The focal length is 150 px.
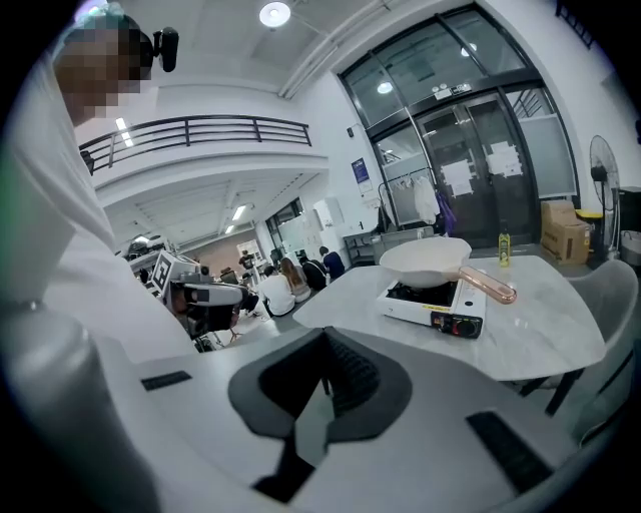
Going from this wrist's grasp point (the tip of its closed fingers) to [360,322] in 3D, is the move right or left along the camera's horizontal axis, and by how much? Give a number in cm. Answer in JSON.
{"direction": "right", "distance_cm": 14.1}

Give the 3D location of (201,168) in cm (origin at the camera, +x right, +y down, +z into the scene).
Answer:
(-183.5, -130.6, 173.1)

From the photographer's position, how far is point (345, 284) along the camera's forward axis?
91.5 centimetres

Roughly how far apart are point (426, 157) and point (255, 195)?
4.312m

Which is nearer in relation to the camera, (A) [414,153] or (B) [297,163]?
(A) [414,153]

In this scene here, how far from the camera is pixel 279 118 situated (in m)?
2.740

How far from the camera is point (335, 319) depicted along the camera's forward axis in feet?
1.967

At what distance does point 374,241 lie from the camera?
2.637 meters

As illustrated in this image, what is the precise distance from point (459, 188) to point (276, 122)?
3889 mm

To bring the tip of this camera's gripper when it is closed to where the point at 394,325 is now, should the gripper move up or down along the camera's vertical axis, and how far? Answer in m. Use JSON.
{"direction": "down", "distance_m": 0.177}

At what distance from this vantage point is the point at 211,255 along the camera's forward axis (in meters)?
4.580

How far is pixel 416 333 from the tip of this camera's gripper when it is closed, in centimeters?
42.9

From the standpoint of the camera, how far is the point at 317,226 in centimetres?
364.3

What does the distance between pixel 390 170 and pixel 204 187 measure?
3.772 meters

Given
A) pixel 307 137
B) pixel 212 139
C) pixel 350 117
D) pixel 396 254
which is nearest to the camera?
pixel 396 254

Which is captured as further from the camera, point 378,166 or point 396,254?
point 378,166

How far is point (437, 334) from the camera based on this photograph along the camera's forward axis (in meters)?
0.340

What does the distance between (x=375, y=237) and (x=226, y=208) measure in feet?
12.523

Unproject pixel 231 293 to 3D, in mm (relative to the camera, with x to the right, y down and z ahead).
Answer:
(-135, 55, 199)

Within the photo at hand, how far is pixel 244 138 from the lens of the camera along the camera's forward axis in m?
2.237

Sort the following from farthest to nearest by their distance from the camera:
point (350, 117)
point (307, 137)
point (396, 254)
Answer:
point (307, 137) > point (350, 117) > point (396, 254)

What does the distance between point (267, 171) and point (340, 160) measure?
5.120 feet

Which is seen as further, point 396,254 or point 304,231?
point 304,231

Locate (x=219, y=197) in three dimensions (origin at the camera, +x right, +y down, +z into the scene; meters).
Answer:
(-2.551, -1.417, 3.164)

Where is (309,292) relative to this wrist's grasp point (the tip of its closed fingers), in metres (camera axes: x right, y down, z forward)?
(-0.240, 0.593, 2.530)

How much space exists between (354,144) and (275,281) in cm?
298.5

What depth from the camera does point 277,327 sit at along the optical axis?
6.723 feet
